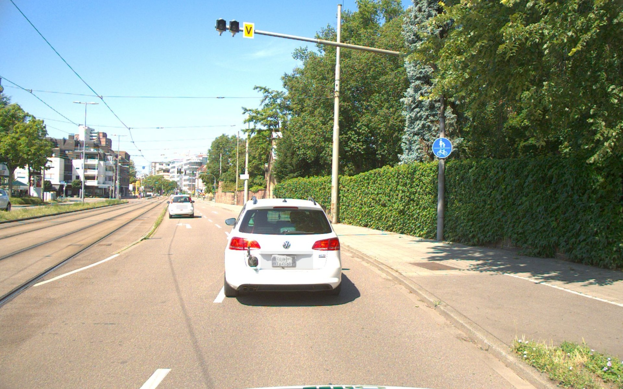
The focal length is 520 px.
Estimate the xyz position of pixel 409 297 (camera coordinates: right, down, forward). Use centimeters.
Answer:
(138, 150, 779)

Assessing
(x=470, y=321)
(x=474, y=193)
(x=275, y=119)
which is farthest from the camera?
(x=275, y=119)

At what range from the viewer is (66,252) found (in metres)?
13.4

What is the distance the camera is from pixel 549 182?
478 inches

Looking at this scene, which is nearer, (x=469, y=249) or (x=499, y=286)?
(x=499, y=286)

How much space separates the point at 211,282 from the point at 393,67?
5.10 m

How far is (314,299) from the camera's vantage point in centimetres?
744

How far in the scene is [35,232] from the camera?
19.6 meters

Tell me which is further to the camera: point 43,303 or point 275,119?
point 275,119

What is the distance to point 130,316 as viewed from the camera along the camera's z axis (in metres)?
6.49

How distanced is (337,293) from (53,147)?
6523 centimetres

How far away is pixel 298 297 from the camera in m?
7.57

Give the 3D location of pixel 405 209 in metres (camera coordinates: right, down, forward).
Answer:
(3.35, 0.65, 19.72)

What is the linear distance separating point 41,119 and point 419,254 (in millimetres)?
61102

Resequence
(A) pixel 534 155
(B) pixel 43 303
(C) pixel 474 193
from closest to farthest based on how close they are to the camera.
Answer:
(B) pixel 43 303 → (A) pixel 534 155 → (C) pixel 474 193

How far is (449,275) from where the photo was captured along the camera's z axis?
9197mm

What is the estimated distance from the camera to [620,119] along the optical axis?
8816mm

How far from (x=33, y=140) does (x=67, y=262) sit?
65.9m

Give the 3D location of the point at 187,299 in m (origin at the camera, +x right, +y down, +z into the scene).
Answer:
(-1.87, 1.49, 7.55)

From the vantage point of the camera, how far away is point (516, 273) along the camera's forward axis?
922cm

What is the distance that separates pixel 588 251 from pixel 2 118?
65.9 metres

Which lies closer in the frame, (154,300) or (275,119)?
(154,300)

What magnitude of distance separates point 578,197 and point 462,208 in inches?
178
